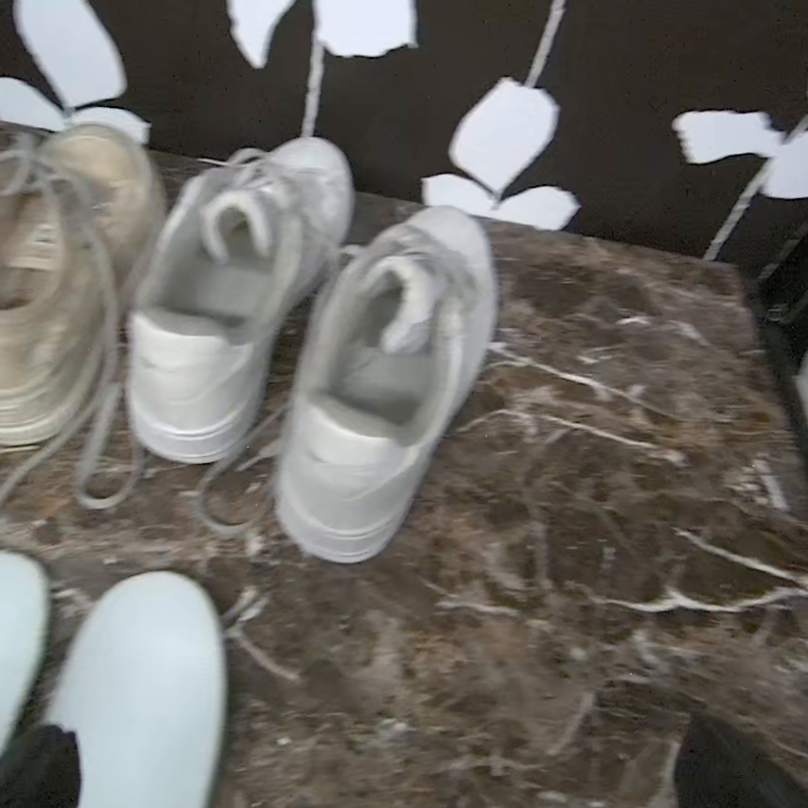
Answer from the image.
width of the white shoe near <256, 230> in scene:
8.3 centimetres
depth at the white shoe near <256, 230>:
35.4 centimetres
